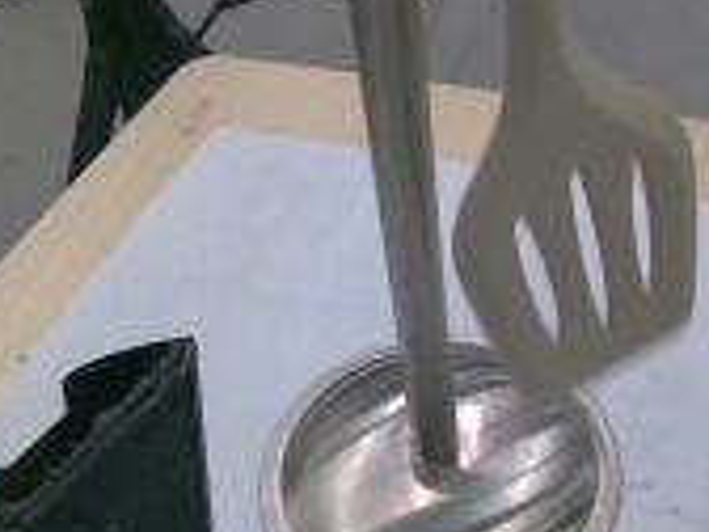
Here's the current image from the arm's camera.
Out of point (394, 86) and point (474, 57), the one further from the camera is point (474, 57).
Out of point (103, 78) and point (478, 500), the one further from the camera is point (103, 78).
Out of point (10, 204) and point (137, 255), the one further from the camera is point (10, 204).
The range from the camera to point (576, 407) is 38.6 cm.
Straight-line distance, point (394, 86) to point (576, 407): 19.8 cm.
